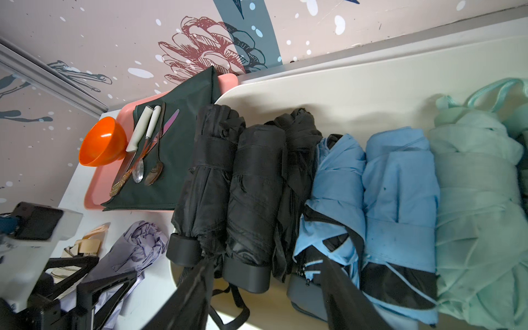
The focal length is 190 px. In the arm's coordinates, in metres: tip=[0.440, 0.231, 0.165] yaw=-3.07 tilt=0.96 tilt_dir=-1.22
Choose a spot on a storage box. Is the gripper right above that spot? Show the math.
Storage box: pixel (343, 85)
Going straight down, the gripper lands at: (302, 264)
Error right in the picture ≈ 0.067 m
Error up in the picture ≈ 0.187 m
Picture right, in the arm's axes = (cos(yaw), sin(yaw)) = (cos(-3.07), sin(-3.07)) = (-0.997, -0.072)
Picture up, in the arm's axes = (-sin(yaw), cos(yaw)) = (0.072, -0.997)
Move = error right × picture right + error up × picture up = 0.067 × (-0.997, -0.072) + 0.187 × (0.072, -0.997) = (-0.053, -0.191) m
Goal = tip + move = (0.440, 0.231) + (-0.053, -0.191) = (0.387, 0.040) m
Distance to move = √((-0.053)² + (-0.191)²) = 0.198 m
Lined up (within 0.02 m)? 0.198 ≥ 0.02, so no
